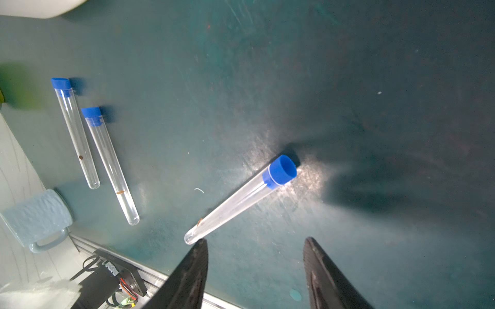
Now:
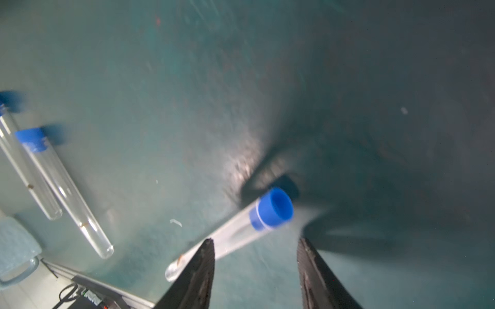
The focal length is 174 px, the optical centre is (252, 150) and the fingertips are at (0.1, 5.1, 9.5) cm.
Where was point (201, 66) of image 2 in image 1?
[236, 60]
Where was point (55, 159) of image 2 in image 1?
[105, 134]
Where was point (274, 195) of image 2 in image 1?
[282, 160]
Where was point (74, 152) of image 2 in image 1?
[122, 129]
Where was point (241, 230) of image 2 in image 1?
[253, 191]
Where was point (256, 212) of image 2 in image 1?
[268, 173]
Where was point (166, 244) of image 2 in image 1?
[188, 212]
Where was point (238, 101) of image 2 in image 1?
[260, 86]
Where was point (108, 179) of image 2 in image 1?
[147, 152]
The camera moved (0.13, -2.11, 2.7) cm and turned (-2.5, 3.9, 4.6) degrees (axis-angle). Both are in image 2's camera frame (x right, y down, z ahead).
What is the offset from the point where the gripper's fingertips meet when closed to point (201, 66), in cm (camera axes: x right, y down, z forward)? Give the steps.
Match in image 1: (236, 60)
Lens distortion: small, but non-square pixels can throw off triangulation
Depth by eye ≈ 8.1 cm
Right of the camera ≈ -2.4 cm
Down from the camera ≈ -3.6 cm
From the fingertips = (right, down, depth) − fingertips = (-2.4, -3.6, 8.1) − (0.1, 5.1, 9.5) = (-2.5, -8.7, -1.4) cm
Is that point where the fingertips would close? no
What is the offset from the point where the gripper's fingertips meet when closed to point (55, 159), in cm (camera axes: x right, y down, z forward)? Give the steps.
Match in image 1: (105, 134)
Lens distortion: small
With the camera's turn undone = (105, 134) rotated by (2.5, -3.9, -4.6) degrees = (82, 138)
Shift in x = 82 − 55 = 27 px
Pixels from centre = 82 − 252 = -170 px
Depth = (focal length × move right − pixels from centre × move ahead) ÷ shift = (174 × 0.13 − (-170) × 2.7) ÷ 27 = (22.62 − (-459)) ÷ 27 = 481.62 ÷ 27 = 17.8 cm
Right of the camera ≈ -20.3 cm
Down from the camera ≈ 0.8 cm
From the fingertips = (right, down, depth) − fingertips = (-20.3, 0.8, 17.8) − (0.1, 5.1, 9.5) = (-20.4, -4.3, 8.3) cm
Is that point where the fingertips would close? no
